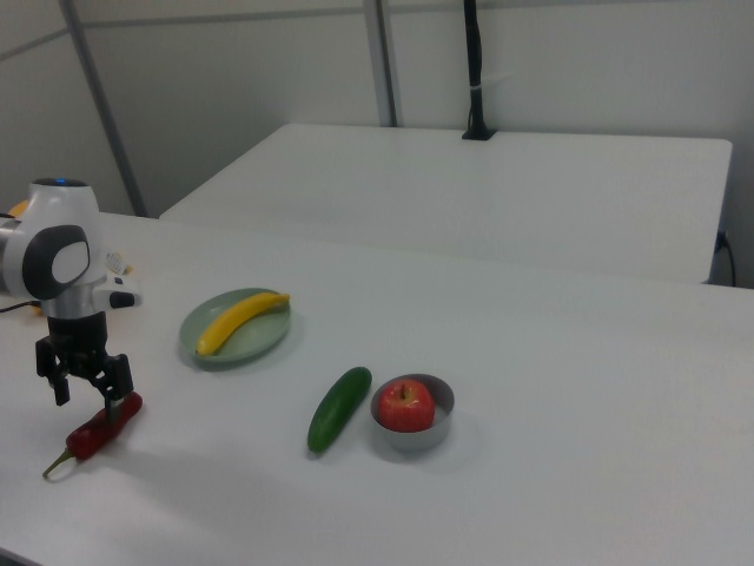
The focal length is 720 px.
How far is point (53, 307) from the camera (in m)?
0.949
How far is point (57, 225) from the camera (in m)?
0.872
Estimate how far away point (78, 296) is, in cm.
94.8
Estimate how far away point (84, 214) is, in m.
0.920
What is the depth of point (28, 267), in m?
0.830
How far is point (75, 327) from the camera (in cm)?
96.9
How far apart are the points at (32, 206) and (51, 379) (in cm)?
29.6
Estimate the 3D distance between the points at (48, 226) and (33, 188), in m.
0.074
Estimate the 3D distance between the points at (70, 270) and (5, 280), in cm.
7.2
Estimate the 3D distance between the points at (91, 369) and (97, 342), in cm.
4.4
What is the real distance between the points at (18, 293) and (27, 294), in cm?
1.2
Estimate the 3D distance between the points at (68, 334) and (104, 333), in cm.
5.0
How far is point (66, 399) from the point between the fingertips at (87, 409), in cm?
4.3
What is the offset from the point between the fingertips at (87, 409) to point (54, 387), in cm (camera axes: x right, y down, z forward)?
-4.6, -3.4, -0.6
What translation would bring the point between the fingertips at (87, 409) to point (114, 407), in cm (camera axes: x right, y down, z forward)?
5.2, -0.9, -3.2
